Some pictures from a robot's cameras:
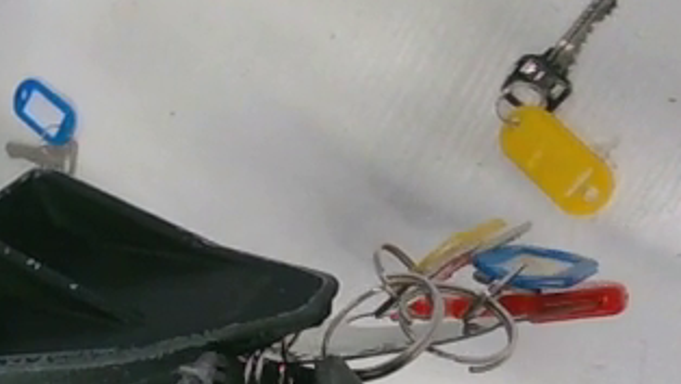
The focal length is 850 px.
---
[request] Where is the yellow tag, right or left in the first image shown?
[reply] Right.
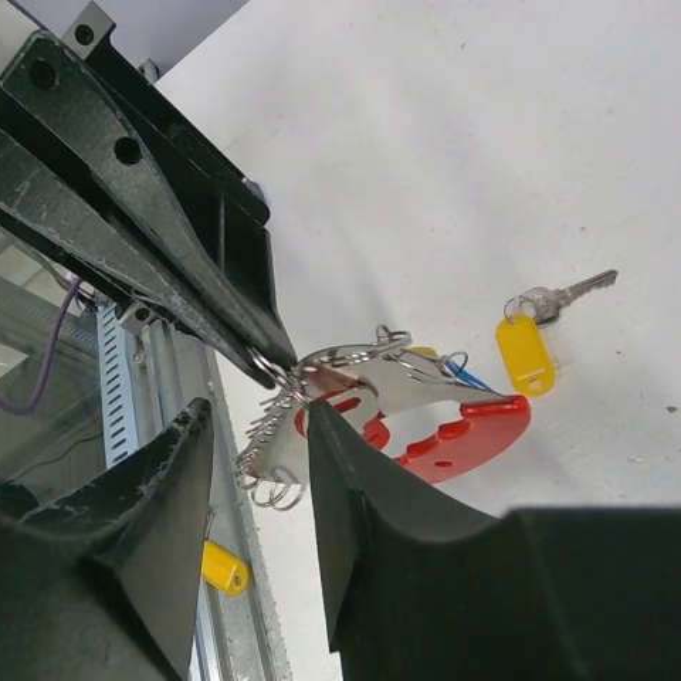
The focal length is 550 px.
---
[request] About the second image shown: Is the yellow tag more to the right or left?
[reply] Right.
